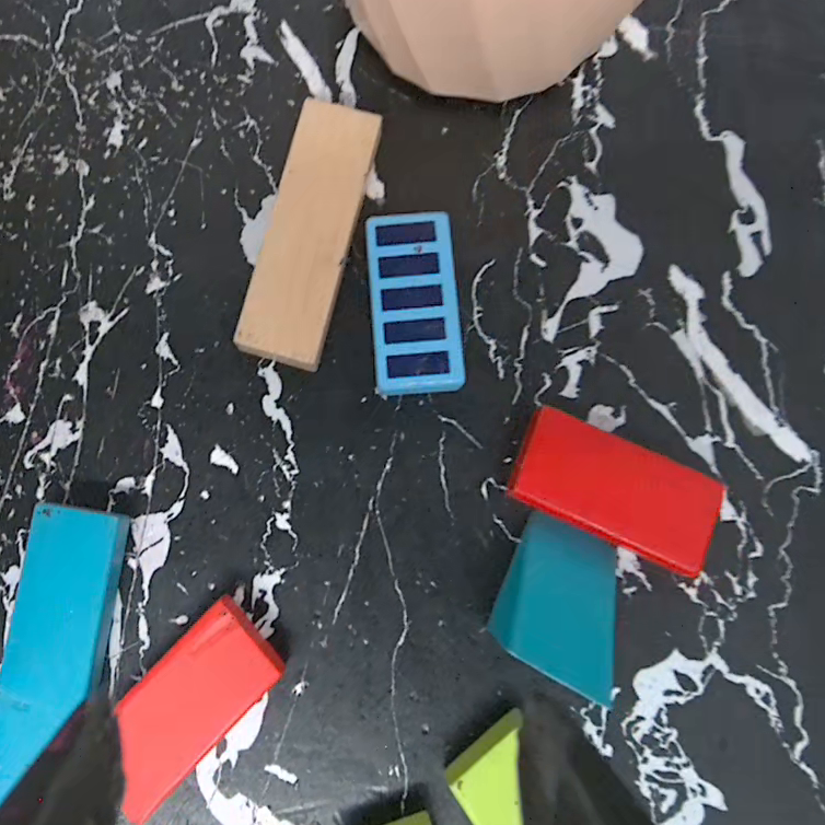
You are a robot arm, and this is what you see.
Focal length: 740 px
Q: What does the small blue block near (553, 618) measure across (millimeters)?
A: roughly 34 mm
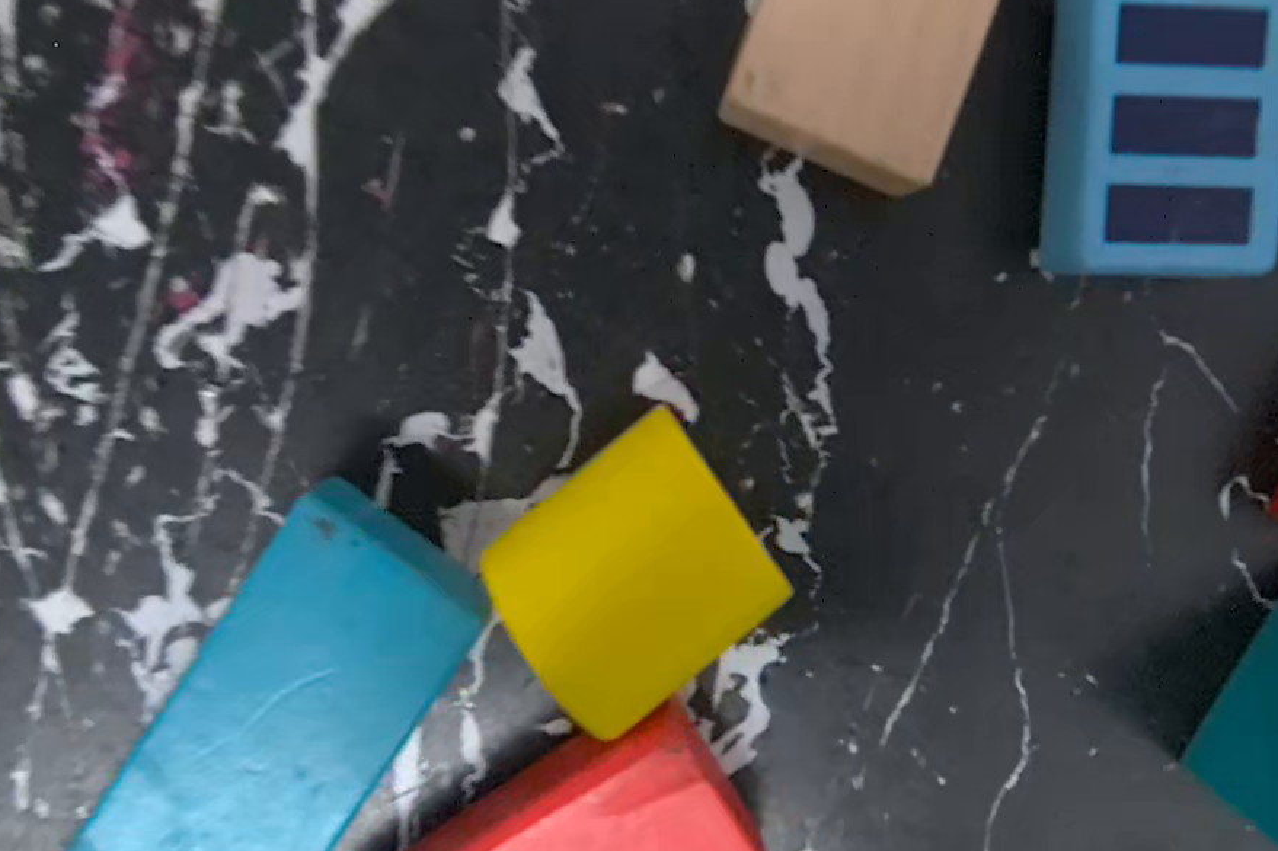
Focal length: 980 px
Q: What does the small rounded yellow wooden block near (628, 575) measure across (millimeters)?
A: roughly 31 mm
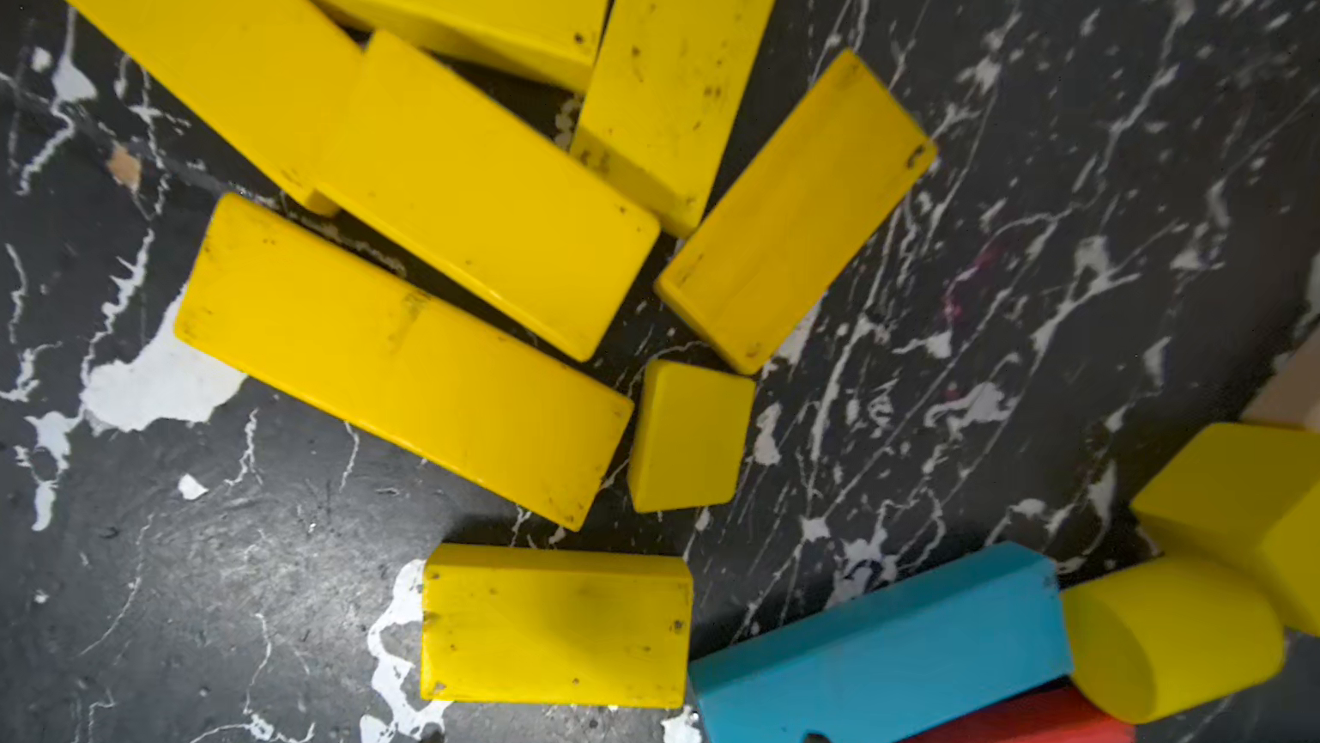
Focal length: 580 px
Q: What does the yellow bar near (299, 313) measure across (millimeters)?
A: roughly 29 mm
